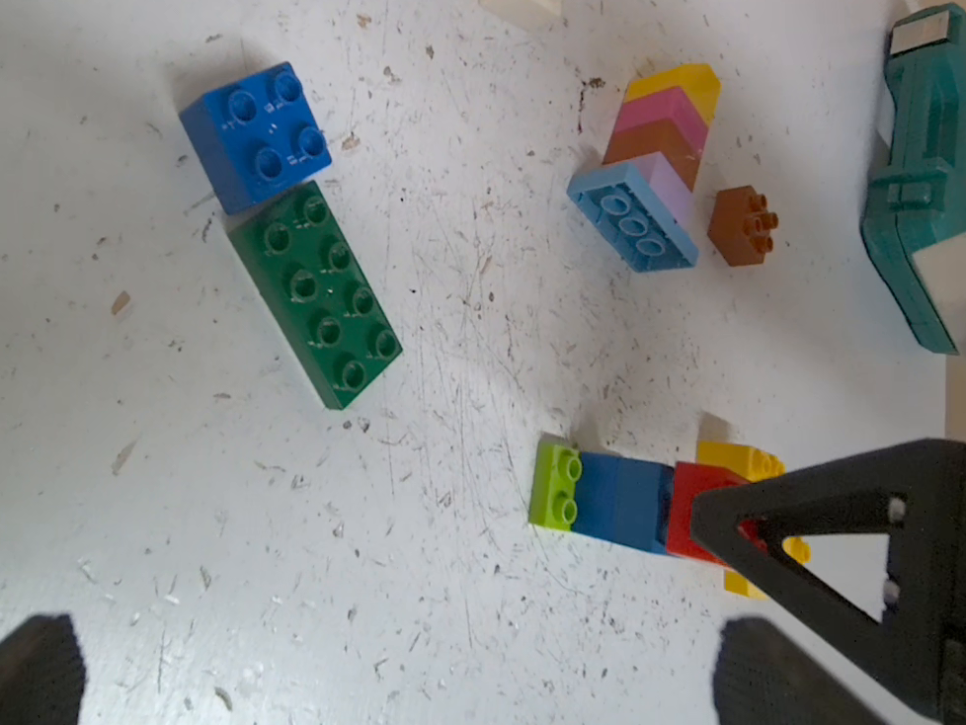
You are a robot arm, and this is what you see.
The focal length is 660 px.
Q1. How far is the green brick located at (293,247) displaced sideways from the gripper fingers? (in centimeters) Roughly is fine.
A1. Left 3 cm

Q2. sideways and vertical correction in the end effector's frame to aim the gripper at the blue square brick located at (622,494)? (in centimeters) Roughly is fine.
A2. Right 9 cm, then down 10 cm

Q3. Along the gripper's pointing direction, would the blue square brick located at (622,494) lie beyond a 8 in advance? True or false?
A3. False

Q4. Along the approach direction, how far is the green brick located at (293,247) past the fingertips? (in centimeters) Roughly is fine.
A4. Roughly 12 cm

